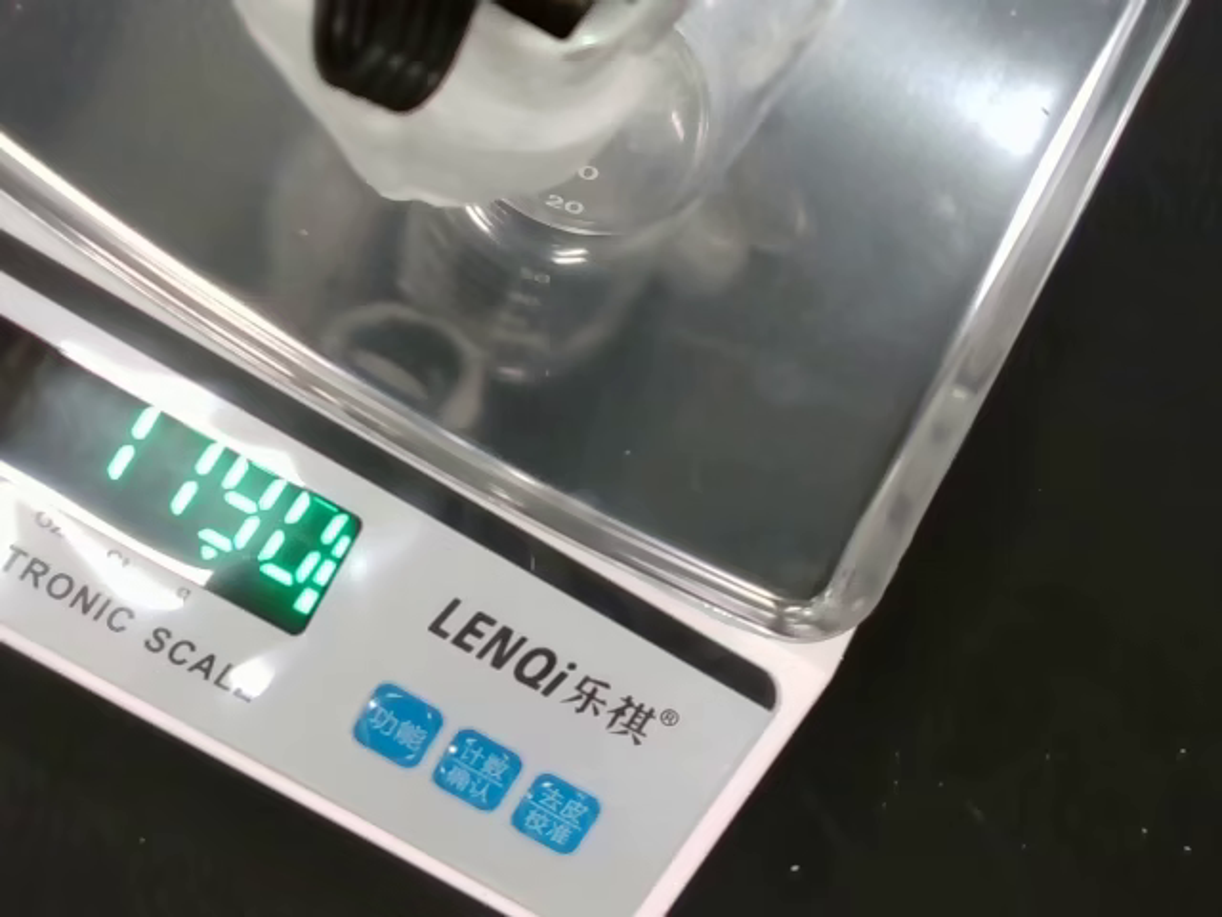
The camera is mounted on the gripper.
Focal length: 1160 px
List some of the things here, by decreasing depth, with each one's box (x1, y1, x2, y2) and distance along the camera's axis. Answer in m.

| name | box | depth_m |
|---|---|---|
| clear glass beaker | [506, 0, 840, 235] | 0.209 |
| white digital scale | [0, 0, 1184, 917] | 0.201 |

